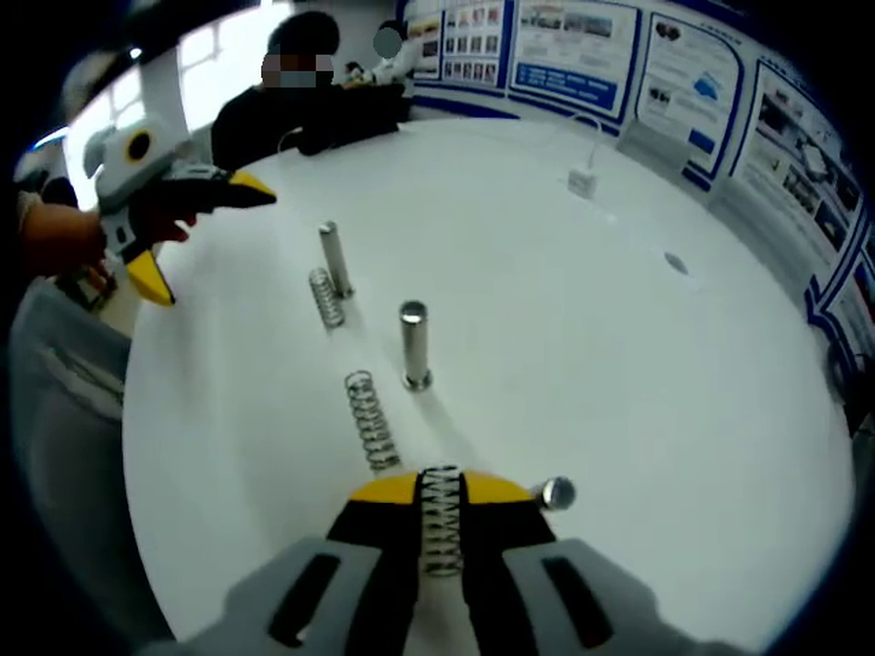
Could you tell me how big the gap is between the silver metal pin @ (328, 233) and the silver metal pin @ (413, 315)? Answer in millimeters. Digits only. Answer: 77
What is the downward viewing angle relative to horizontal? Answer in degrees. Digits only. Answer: 51
